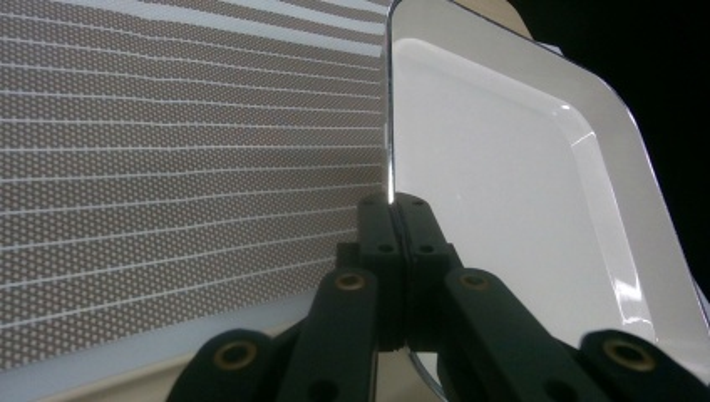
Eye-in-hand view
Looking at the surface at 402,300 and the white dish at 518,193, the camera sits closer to the surface at 402,300.
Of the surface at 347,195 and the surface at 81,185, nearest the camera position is the surface at 81,185.
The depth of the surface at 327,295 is 67 millimetres.
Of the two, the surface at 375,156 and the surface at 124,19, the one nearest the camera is the surface at 124,19.
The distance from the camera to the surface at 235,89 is 193 millimetres.
